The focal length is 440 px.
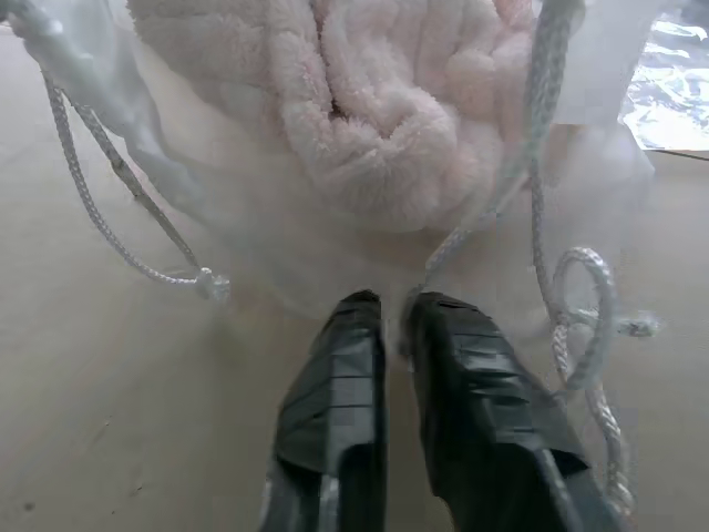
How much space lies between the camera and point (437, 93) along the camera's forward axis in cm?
9.2

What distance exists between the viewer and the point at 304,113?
79mm

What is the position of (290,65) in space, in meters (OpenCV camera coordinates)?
(-0.011, -0.037, 0.079)

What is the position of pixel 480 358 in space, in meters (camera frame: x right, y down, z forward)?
(0.020, 0.014, 0.066)

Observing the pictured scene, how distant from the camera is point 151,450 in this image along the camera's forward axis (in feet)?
0.340

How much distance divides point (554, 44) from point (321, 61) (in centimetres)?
4.0

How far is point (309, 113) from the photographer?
78 mm

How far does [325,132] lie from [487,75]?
0.039 meters

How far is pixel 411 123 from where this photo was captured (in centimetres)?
7.9

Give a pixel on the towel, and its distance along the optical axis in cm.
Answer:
[366,100], 8.0 cm

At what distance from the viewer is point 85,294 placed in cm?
14.0

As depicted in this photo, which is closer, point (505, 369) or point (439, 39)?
point (505, 369)

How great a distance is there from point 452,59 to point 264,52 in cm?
4.0

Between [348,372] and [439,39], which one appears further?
[439,39]

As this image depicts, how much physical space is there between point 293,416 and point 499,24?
9.3cm

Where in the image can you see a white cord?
(487,200)

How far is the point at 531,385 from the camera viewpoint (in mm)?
63

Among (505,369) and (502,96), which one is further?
(502,96)

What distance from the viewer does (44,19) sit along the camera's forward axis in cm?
6.4
